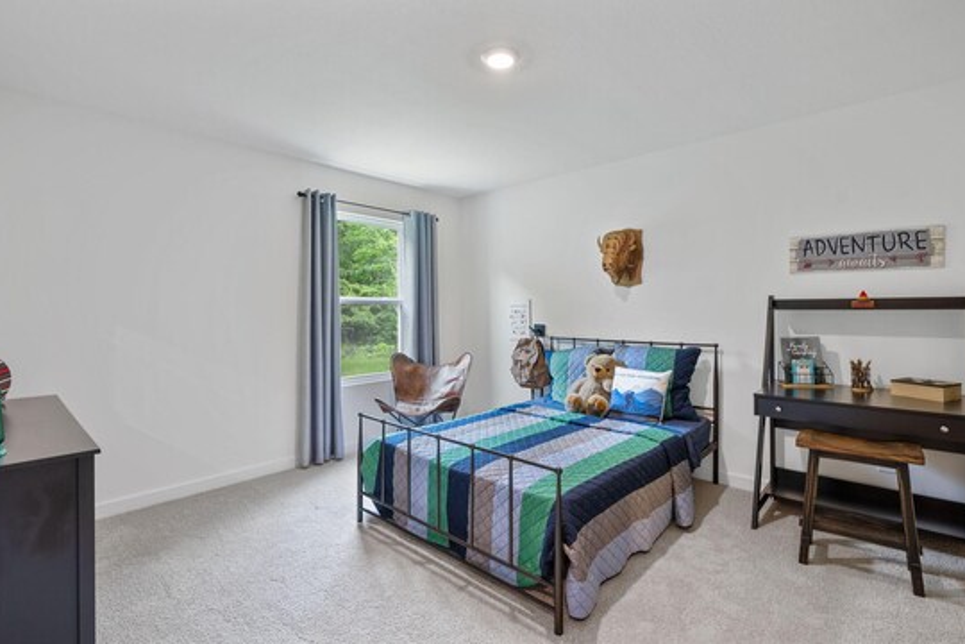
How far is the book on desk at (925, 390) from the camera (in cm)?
254.3
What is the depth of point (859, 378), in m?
2.832
